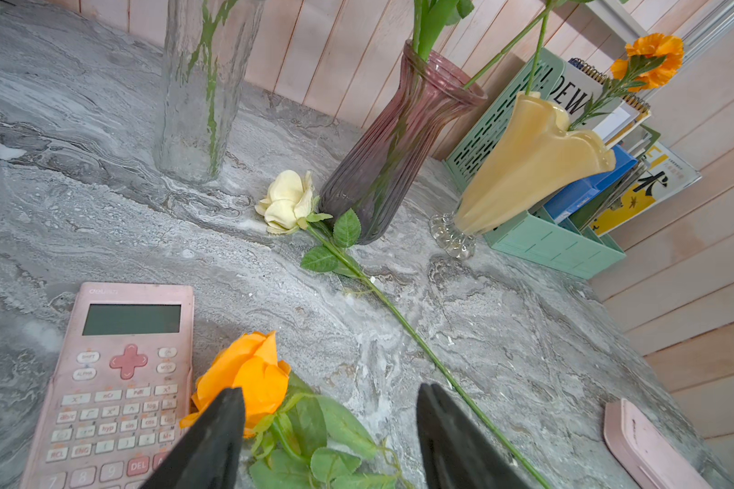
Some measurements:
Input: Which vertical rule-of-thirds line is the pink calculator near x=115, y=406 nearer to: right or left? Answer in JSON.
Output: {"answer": "left"}
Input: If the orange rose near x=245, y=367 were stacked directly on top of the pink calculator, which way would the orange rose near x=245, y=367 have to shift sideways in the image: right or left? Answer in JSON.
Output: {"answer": "left"}
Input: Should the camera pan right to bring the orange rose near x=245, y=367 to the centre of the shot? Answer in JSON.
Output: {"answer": "no"}
